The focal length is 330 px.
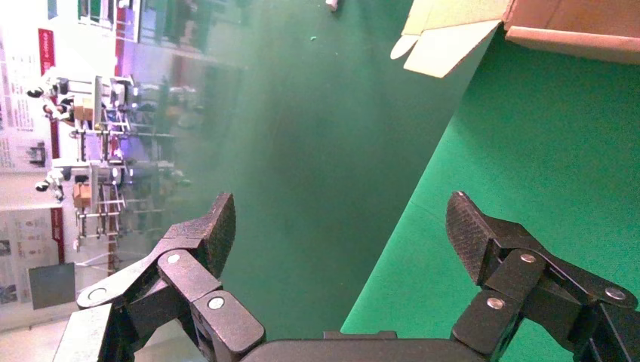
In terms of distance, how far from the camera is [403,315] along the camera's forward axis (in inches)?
13.83

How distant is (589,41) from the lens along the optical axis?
0.571 ft

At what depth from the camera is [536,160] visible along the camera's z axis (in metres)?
0.244

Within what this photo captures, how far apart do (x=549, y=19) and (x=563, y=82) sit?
44mm

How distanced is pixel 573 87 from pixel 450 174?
0.110m

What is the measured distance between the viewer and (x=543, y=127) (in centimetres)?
23.9

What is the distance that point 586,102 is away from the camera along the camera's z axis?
0.218 metres

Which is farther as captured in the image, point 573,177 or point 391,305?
point 391,305

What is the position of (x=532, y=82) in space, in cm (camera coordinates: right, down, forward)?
(15.7, -7.6, 24.2)

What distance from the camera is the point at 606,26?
20.6 cm

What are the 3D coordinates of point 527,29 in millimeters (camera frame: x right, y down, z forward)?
(126, -95, 199)

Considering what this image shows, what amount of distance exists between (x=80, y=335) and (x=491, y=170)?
0.280 m

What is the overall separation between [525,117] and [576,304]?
0.193m

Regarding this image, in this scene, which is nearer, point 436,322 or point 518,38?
point 518,38

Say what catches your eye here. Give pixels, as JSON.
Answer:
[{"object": "box", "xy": [574, 34]}]

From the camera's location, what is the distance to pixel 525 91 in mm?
246

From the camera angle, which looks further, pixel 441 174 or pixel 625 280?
pixel 441 174

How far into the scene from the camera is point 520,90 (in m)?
0.249
